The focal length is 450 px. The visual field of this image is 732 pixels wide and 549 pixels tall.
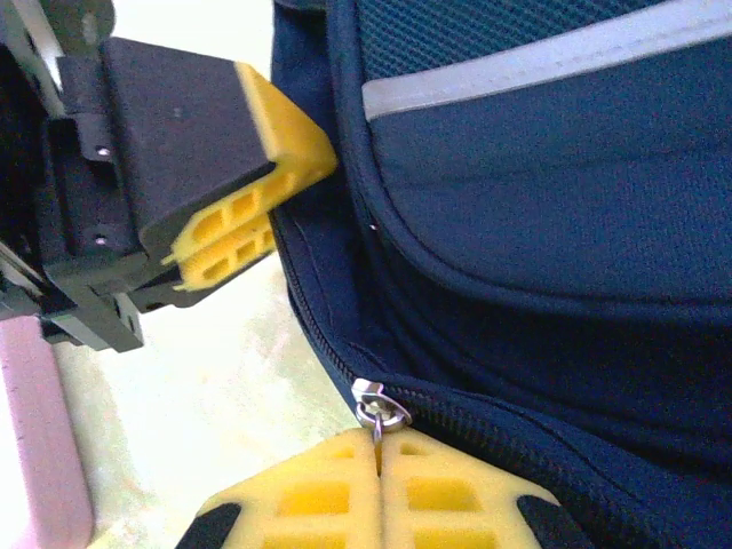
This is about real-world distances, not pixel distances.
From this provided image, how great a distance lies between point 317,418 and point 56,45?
0.162 metres

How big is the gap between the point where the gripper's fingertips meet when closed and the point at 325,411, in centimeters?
9.5

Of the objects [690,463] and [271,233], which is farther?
[271,233]

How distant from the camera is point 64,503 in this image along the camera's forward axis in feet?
0.755

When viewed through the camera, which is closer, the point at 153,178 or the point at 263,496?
the point at 263,496

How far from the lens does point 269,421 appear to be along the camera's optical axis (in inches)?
7.73

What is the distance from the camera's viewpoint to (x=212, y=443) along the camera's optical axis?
0.209 m

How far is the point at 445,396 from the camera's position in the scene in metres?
0.086

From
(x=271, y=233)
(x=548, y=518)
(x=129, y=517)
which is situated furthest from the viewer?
(x=129, y=517)

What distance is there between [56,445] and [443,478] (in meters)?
0.261

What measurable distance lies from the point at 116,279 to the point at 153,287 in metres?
0.019

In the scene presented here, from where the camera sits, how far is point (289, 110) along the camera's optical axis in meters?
0.135

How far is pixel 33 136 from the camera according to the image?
0.356 feet

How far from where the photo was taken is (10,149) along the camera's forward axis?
0.096 meters

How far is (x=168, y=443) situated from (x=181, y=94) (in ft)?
0.575

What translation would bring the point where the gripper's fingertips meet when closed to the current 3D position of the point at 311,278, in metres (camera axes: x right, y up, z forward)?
(-0.018, 0.036, 0.035)

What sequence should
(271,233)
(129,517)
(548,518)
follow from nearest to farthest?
(548,518) < (271,233) < (129,517)

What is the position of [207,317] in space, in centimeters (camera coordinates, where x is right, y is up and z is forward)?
(-8.1, -2.1, 22.4)

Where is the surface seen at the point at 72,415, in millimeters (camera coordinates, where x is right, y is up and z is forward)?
(-176, -83, 261)

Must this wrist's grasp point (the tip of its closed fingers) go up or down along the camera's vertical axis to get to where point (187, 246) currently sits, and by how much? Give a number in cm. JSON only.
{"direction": "up", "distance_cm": 4.4}

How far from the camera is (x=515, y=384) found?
12.0 cm

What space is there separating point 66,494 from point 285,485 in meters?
0.235

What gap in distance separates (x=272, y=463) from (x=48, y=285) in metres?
0.119

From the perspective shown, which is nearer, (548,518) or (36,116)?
(548,518)

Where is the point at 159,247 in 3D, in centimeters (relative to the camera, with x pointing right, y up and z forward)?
(-5.3, 0.7, 11.2)

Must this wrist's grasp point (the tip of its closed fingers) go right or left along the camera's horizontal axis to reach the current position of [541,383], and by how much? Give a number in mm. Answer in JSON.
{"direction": "right", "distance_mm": 44}

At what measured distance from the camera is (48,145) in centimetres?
11.0
